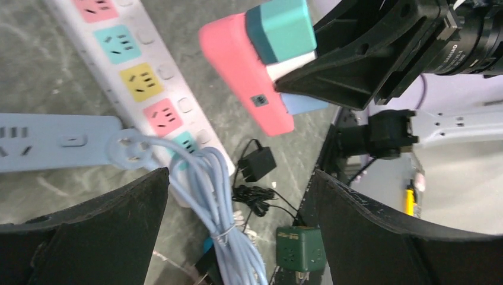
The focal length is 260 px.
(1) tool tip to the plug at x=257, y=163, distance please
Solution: 0.214 metres
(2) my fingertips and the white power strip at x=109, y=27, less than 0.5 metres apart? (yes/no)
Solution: Yes
